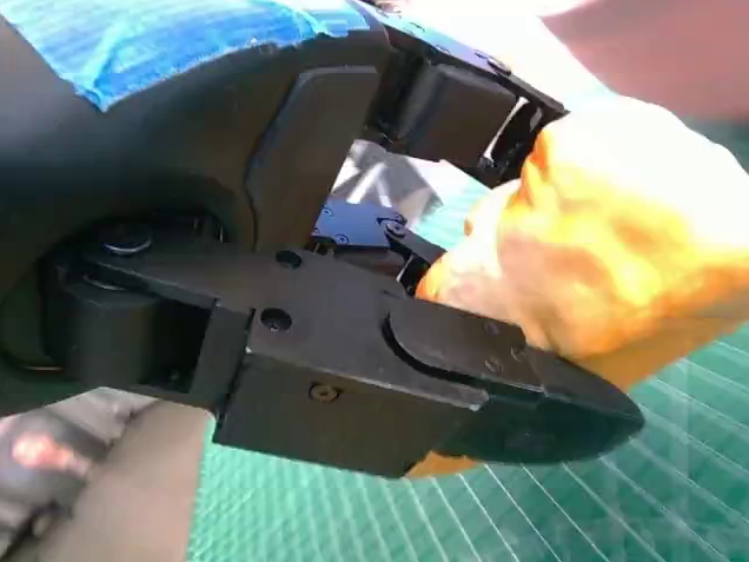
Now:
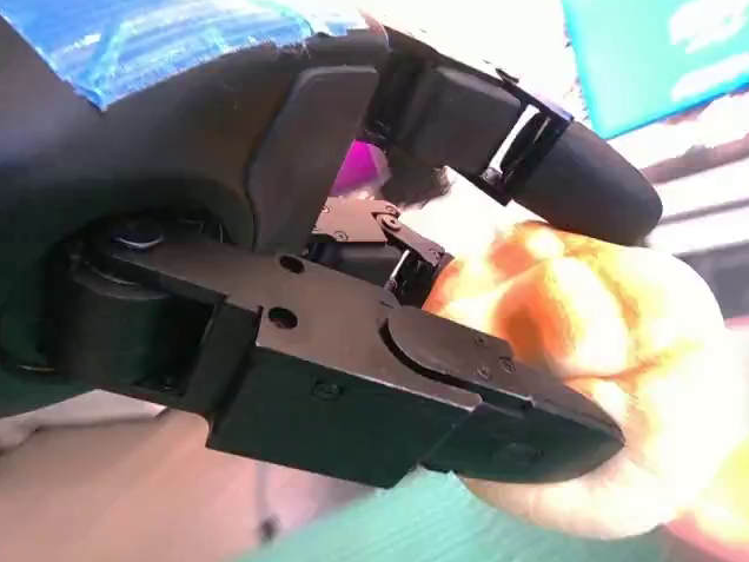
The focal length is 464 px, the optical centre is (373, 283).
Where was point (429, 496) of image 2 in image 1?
[435, 226]
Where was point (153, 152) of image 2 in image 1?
on the gripper
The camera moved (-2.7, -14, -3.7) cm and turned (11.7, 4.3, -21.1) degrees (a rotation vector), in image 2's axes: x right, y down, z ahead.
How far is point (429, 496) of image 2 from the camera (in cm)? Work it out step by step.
In image 1: (435, 226)
Lens distortion: small
With the camera's turn undone = (435, 226) rotated by (-11.7, -4.3, 21.1) degrees = (399, 339)
Parallax in y = 339 - 496 = -157 px
Pixels from centre = 339 - 283 = 56 px
Depth = (focal length · move down - pixels from centre · move ahead) / parallax = (464 · (-14) - 56 · (-3.7)) / (-157) = (-6496 - (-207.2)) / (-157) = -6288.8 / (-157) = 40.1 cm
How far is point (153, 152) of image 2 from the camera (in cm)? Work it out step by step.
In image 1: it moves with the camera, so can't triangulate
Depth by eye ≈ 5.9 cm
